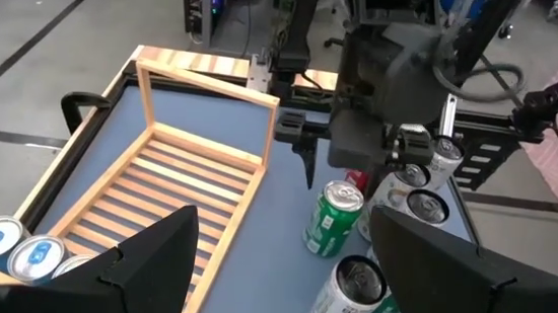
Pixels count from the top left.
Tell me: is the green aluminium Sprite can at pixel (340, 200) closer to or farther from the camera than the silver-topped can at pixel (39, 255)?
Answer:
Farther.
Which way, left or right, should the green aluminium Sprite can at pixel (340, 200) be dragged across the image to reach the silver can at pixel (0, 232)?
Answer:
Left.
Which way — left or right — should the gripper slide to line up with the silver-topped can at pixel (39, 255)?
Answer:
Left.
